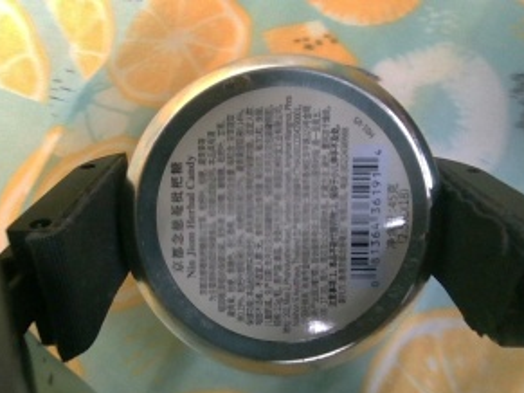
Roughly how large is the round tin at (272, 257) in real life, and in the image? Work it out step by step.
Real span ≈ 6.2 cm
Endpoints: (260, 370), (296, 57)
Apparent span = sqrt((296 - 260)^2 + (370 - 57)^2) = 315 px
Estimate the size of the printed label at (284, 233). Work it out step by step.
Real span ≈ 4.9 cm
Endpoints: (284, 87), (284, 339)
Apparent span = 339 - 87 = 252 px
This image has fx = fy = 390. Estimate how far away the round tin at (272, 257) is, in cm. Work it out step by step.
Distance = focal length * real span / apparent span = 390 * 6.2 / 315 = 7.7 cm
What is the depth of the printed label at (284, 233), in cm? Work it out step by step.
Distance = focal length * real span / apparent span = 390 * 4.9 / 252 = 7.6 cm
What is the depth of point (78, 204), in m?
0.068
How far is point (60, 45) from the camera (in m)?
0.135
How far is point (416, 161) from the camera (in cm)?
7.4
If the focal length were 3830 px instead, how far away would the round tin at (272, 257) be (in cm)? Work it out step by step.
Distance = focal length * real span / apparent span = 3830 * 6.2 / 315 = 75.4 cm
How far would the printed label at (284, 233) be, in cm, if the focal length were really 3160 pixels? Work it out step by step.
Distance = focal length * real span / apparent span = 3160 * 4.9 / 252 = 61.4 cm
